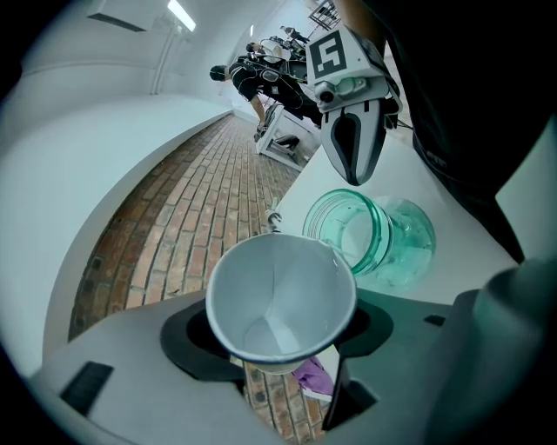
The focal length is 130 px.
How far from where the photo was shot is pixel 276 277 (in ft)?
0.337

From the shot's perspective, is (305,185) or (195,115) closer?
(305,185)

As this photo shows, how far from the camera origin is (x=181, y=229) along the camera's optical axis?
457mm

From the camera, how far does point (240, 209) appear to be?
70.9cm

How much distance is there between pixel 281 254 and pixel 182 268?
0.441 meters

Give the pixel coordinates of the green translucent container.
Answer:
(370, 235)

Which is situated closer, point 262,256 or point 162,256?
point 262,256

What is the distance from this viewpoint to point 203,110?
1.396 meters

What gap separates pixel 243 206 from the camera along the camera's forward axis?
0.735 m

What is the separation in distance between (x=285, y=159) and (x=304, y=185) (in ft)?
4.161

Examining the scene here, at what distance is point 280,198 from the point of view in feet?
3.280

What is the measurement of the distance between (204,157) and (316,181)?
0.875 m

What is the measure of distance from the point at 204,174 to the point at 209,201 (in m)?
0.255

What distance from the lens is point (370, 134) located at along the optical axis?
0.096 m

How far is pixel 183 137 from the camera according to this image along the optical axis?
75.6cm

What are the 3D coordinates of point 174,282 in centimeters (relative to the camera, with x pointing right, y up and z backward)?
(-32.2, -19.8, -33.0)

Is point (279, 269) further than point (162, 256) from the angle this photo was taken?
No

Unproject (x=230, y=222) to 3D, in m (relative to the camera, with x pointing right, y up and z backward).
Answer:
(-0.223, -0.007, -0.613)

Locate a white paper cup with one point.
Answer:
(280, 291)
